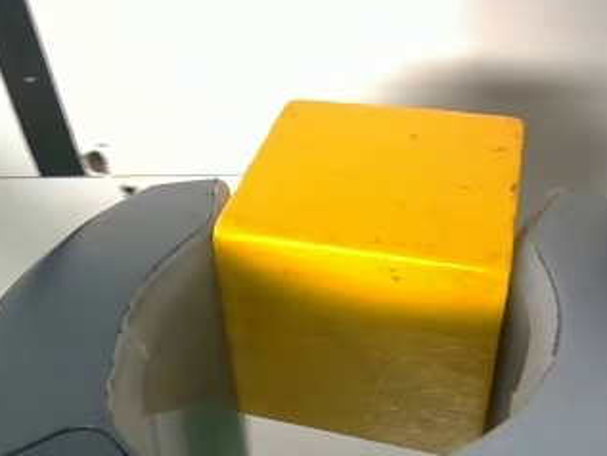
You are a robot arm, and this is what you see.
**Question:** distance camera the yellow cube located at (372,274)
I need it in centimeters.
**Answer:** 9.8 cm.

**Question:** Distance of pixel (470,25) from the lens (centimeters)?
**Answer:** 18.8 cm.

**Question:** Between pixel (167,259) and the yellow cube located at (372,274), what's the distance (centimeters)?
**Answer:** 2.7 cm.

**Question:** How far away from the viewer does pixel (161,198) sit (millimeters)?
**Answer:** 111 mm.

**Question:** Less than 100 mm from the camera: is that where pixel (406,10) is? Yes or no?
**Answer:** No.

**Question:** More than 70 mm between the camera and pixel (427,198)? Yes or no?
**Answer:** Yes.

